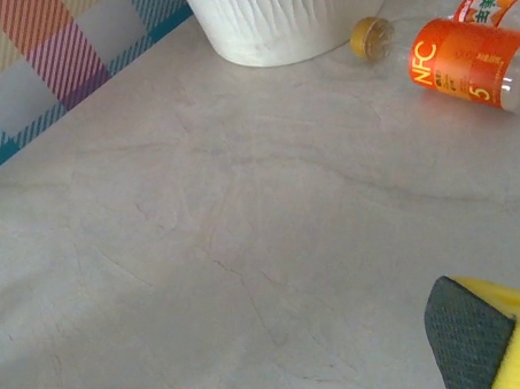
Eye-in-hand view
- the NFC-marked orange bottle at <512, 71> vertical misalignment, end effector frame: Down: 2.7 cm.
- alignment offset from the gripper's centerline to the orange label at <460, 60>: Right: 19.7 cm, then down: 2.7 cm.
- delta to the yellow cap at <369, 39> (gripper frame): Right: 15.8 cm, then down: 3.4 cm, then forward: 34.8 cm.
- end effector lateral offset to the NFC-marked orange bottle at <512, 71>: Right: 21.9 cm.
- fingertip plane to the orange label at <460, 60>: 26.1 cm.
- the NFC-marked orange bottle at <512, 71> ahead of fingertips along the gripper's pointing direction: 23.3 cm.
